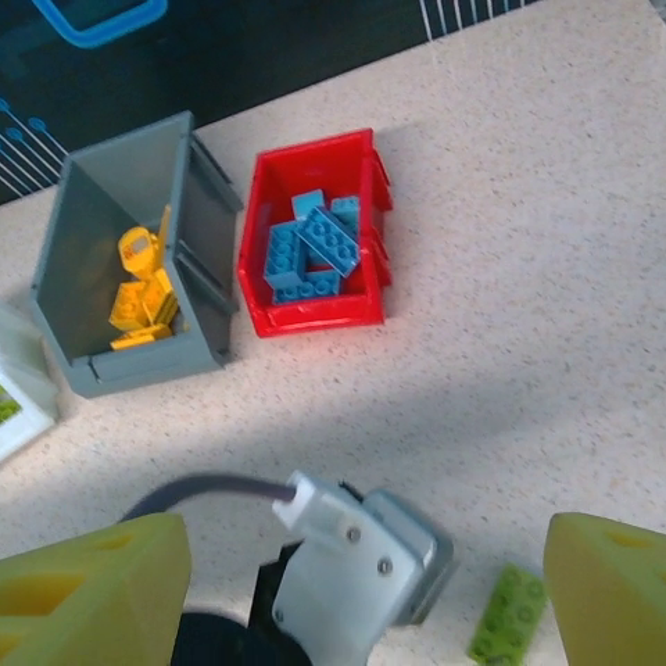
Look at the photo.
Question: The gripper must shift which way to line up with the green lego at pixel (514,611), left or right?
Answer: right

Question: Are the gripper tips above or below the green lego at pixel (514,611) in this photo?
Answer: above

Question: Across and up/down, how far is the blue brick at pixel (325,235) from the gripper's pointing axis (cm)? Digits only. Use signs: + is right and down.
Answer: -3.3, 6.4

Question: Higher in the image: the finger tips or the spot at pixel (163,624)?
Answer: the finger tips

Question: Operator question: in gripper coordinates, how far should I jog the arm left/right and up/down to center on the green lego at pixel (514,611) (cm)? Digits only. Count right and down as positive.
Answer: 9.7, 23.4

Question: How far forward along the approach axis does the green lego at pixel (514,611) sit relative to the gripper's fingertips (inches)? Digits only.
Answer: 6.4

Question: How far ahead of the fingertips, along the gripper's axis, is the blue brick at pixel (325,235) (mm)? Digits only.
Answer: 422

